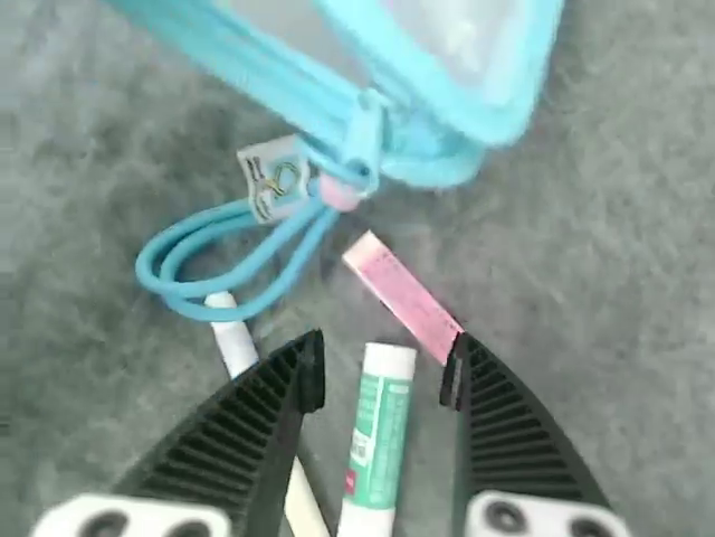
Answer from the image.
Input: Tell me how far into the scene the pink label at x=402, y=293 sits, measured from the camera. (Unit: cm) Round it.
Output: 20 cm.
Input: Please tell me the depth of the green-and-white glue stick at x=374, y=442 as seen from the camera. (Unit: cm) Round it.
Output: 19 cm.
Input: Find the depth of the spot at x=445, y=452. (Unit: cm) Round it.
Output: 20 cm.
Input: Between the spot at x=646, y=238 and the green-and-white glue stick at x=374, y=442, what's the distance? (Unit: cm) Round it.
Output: 15 cm.
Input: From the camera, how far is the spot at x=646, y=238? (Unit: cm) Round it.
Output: 22 cm.
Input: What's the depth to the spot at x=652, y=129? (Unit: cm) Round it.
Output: 23 cm.
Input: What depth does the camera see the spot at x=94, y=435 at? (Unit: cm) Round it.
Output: 19 cm.
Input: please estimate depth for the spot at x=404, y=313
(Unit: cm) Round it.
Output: 20 cm.
